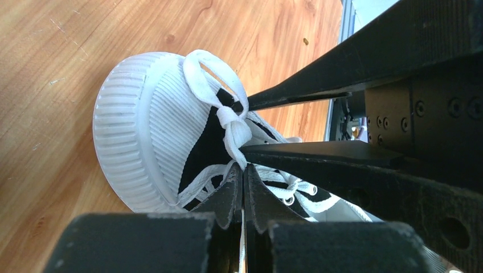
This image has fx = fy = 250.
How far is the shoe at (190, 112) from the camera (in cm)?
12.6
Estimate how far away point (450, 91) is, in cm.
7.2
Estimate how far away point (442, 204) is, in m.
0.07
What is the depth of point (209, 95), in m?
0.13
